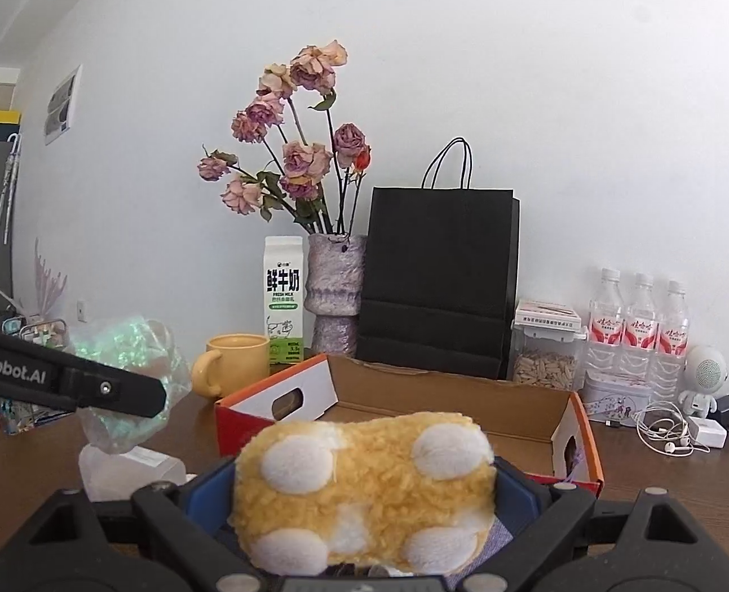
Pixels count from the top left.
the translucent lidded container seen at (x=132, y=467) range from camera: 25.4 cm.
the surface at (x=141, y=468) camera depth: 25.3 cm.
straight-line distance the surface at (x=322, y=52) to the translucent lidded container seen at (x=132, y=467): 56.3 cm.
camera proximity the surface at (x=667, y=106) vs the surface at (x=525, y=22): The surface at (x=667, y=106).
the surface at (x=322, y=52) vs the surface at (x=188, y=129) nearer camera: The surface at (x=322, y=52).
